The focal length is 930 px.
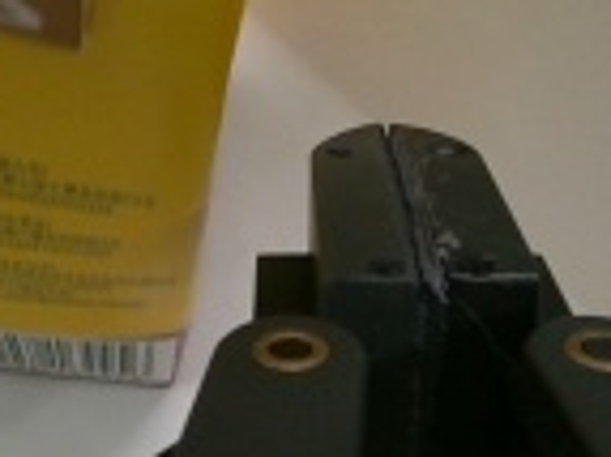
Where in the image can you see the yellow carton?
[10, 2]

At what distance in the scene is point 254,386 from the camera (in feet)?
0.224

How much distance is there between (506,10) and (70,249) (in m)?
0.076

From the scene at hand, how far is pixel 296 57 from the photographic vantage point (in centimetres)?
18.4

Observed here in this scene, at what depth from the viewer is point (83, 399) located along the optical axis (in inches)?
5.89

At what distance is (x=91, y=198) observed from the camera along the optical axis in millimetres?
95

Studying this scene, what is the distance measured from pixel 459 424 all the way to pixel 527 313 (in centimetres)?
1.1

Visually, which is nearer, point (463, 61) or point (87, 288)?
point (87, 288)

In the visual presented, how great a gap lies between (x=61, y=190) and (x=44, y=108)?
1.5 cm

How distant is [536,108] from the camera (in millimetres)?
149

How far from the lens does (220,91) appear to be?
0.081 metres

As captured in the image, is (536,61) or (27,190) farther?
(536,61)

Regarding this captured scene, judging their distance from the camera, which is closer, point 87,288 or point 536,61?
point 87,288

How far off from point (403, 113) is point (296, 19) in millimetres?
28

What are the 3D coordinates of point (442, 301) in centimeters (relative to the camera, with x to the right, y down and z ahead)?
(1.1, 0.6, 7.7)

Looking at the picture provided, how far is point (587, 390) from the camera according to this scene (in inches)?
2.66

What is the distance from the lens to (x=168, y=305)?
0.124 metres

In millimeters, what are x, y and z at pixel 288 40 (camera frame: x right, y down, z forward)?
(-4, -38, 184)
